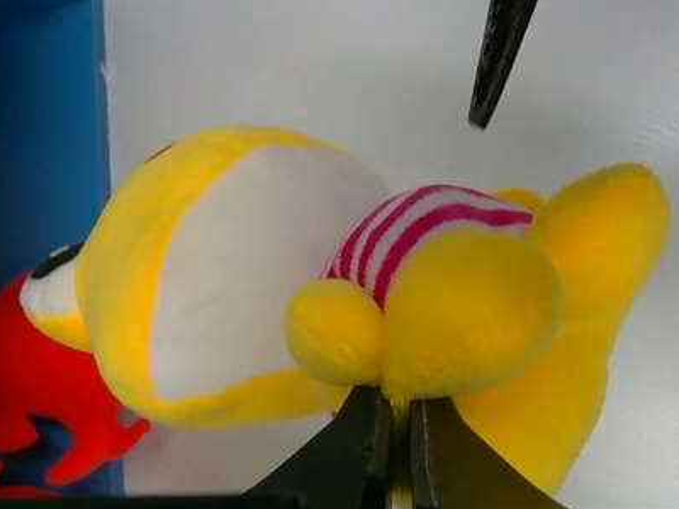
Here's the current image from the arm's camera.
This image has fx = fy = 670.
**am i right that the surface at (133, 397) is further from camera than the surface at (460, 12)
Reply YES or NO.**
NO

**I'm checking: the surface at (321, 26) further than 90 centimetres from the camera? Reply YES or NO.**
NO

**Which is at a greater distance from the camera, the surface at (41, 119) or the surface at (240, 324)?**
the surface at (41, 119)

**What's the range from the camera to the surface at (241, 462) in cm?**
43.2 centimetres

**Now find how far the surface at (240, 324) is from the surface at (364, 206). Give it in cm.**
5.2 centimetres

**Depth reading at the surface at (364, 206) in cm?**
19.4 centimetres

